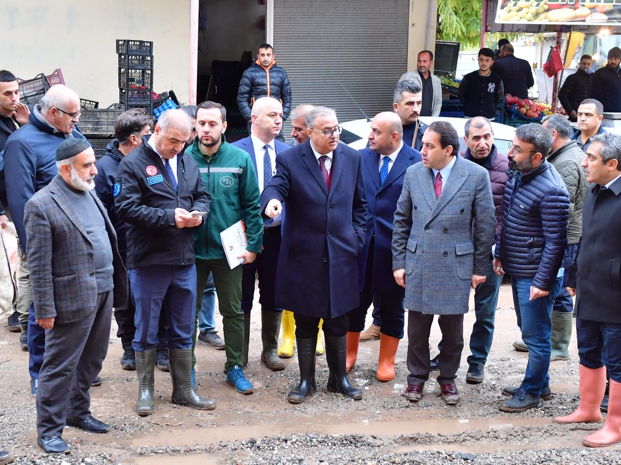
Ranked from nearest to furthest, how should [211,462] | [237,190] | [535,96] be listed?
[211,462], [237,190], [535,96]

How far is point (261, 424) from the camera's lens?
5.37 m

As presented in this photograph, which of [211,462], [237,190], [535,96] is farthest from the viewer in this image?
[535,96]

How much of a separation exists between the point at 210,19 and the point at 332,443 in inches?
466

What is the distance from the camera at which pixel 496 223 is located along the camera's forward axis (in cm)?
580

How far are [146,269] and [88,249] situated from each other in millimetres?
695

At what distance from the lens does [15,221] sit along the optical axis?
5898mm

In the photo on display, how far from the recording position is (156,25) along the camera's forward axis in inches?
465

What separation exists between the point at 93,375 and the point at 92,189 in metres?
1.12

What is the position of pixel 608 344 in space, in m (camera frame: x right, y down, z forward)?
(1.78, 0.67, 5.17)

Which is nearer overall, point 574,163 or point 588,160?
point 588,160

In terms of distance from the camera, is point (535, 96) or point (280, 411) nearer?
point (280, 411)

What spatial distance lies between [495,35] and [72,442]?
112 ft

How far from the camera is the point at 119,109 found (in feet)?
33.9

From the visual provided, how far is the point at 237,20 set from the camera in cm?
1508

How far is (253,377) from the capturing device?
6190mm

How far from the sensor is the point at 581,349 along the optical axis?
533cm

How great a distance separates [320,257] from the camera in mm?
5605

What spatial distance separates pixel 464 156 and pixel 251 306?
1.93 metres

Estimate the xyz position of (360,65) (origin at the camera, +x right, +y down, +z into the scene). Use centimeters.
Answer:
(76, -259, 1337)

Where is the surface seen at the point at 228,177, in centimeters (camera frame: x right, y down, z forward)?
(-55, -37, 567)

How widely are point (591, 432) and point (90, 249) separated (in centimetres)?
325

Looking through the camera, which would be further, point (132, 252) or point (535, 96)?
point (535, 96)
